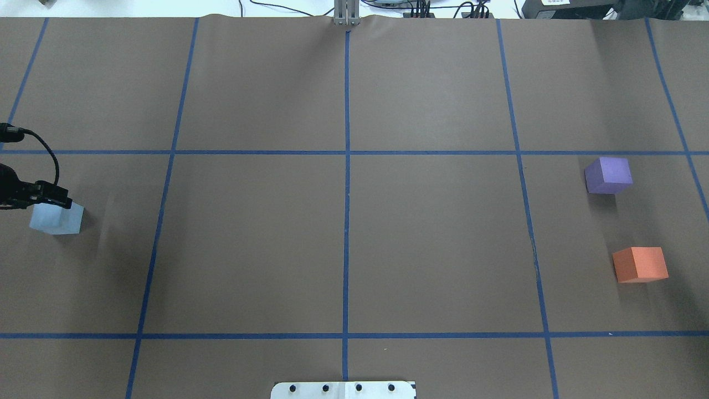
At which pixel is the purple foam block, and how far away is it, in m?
(606, 175), 0.822 m
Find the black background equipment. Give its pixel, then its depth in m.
(625, 10), 1.143 m
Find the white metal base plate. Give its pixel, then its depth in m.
(347, 390), 0.710 m
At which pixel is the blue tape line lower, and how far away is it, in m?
(2, 335), 0.743 m
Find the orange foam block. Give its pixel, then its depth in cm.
(632, 265), 75.4 cm
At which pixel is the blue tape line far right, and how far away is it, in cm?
(693, 170), 89.4 cm
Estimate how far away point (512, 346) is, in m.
0.758
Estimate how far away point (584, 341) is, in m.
0.762
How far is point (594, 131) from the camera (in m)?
0.930
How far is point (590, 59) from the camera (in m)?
1.005
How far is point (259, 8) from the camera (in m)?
1.203
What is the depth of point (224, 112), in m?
0.934
